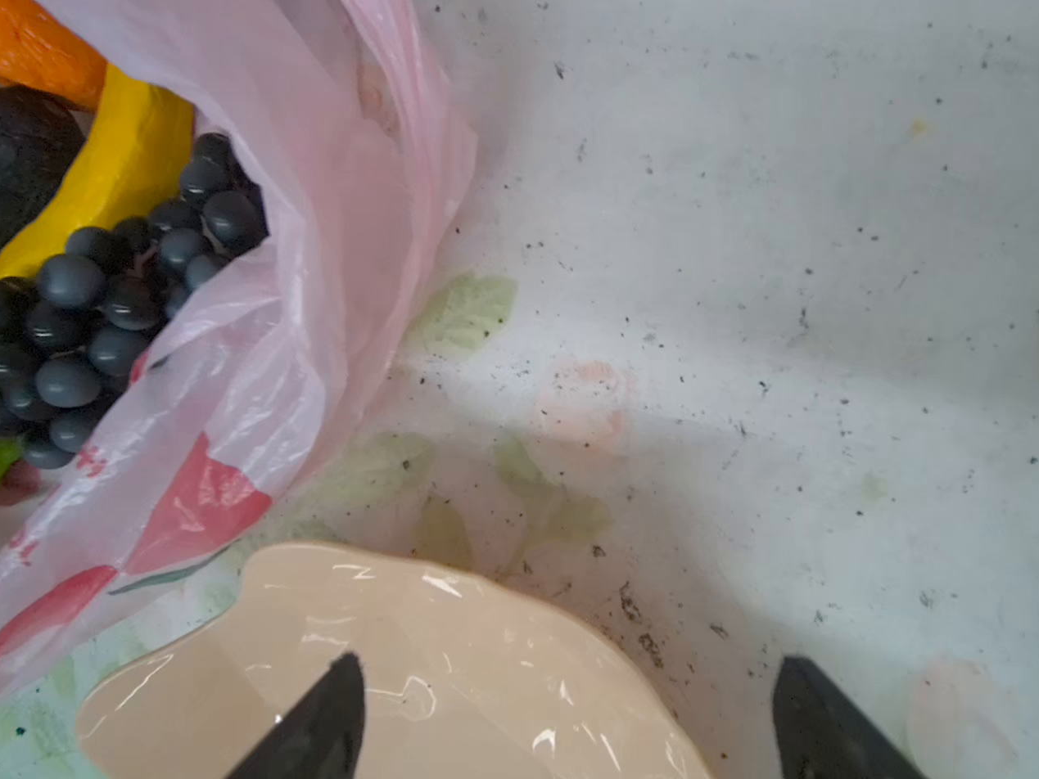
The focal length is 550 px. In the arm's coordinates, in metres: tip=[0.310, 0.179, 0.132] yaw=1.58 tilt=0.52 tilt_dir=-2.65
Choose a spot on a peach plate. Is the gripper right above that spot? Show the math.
Peach plate: pixel (480, 761)
Spot straight below the gripper: (645, 515)
Error right in the image ≈ -0.066 m
Error up in the image ≈ -0.096 m
Image right, in the arm's axes = (cos(yaw), sin(yaw)) = (cos(1.58), sin(1.58)) = (-0.009, 1.000)
Image up, in the arm's axes = (-sin(yaw), cos(yaw)) = (-1.000, -0.009)
Move = error right * image right + error up * image up = -0.066 * (-0.009, 1.000) + (-0.096) * (-1.000, -0.009) = (0.097, -0.065) m
Goal = tip + move = (0.310, 0.179) + (0.097, -0.065) = (0.407, 0.114) m
Length of the move = sqrt(0.097^2 + (-0.065)^2) = 0.117 m
Lined up (within 0.02 m)? 0.117 >= 0.02, so no
